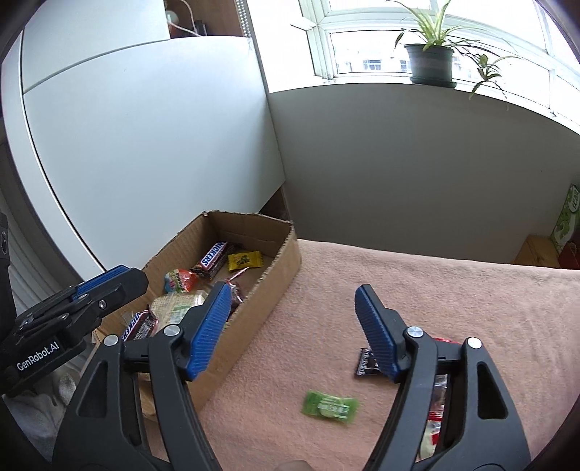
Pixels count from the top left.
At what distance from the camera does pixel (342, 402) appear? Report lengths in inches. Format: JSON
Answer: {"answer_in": 5.7}
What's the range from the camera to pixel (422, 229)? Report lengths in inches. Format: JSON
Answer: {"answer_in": 26.3}
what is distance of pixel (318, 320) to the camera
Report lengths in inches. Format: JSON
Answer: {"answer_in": 8.6}
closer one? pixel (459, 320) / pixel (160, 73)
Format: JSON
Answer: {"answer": "pixel (459, 320)"}
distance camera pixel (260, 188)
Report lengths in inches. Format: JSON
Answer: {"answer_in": 25.6}
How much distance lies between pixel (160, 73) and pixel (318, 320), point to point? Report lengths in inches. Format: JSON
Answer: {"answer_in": 18.7}
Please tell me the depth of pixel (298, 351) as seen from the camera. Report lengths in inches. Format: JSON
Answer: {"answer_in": 7.7}
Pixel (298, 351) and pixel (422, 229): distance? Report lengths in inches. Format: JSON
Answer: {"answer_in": 26.0}
